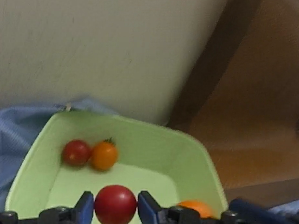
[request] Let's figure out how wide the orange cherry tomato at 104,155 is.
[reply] around 2.8 centimeters
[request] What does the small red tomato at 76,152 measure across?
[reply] around 2.9 centimeters
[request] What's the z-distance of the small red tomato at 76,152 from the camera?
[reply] around 24.5 centimeters
